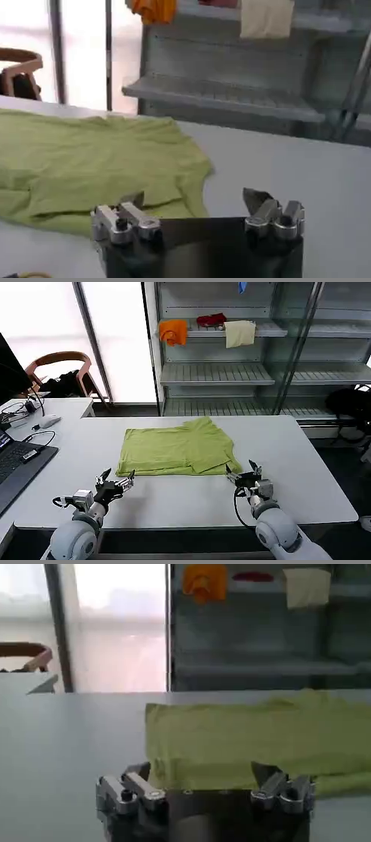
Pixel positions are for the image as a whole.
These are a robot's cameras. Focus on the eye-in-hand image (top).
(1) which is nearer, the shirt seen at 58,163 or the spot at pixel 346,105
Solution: Looks like the shirt seen at 58,163.
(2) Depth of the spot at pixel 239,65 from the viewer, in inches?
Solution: Around 54.2 in.
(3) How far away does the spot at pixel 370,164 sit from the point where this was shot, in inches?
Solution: 18.5 in from the camera.
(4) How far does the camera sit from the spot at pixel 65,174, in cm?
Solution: 33.6 cm.
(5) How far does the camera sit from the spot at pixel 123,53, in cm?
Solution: Around 165.4 cm.
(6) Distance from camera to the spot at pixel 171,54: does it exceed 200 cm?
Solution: No.
